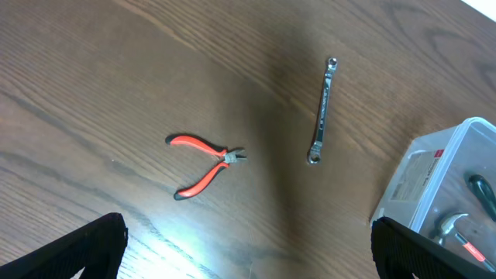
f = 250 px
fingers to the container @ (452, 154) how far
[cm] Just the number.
30.3
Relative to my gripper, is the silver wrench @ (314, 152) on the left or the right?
right
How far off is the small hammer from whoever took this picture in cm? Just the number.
36.6
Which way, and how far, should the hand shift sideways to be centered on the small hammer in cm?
right: 29.0
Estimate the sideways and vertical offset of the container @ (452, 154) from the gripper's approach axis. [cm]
right: 23.3 and down: 6.9
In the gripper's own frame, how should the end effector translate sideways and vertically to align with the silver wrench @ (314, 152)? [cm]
right: 9.4 and down: 10.5
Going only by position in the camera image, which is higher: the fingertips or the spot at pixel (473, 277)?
the fingertips
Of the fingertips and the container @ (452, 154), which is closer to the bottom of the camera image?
the fingertips
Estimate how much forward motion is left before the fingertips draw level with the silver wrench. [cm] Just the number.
25.0
